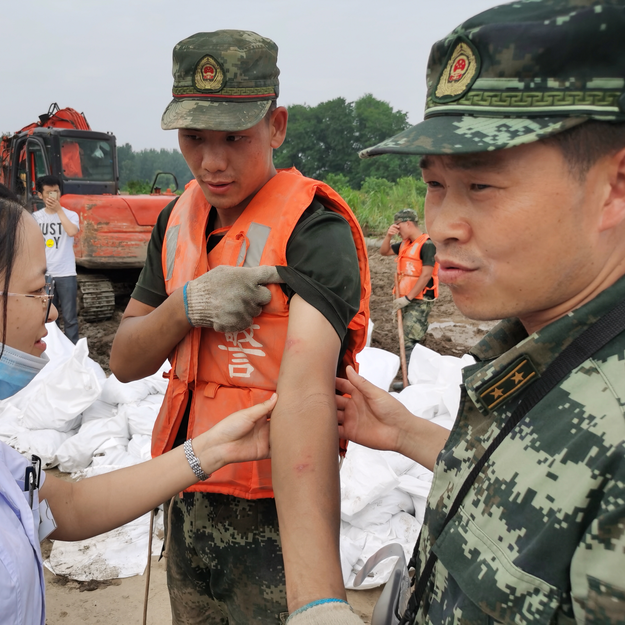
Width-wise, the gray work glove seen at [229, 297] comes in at 10.5 centimeters.
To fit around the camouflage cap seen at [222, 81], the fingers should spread 17.5 centimeters.
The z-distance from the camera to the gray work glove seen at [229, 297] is 115.4 centimeters.
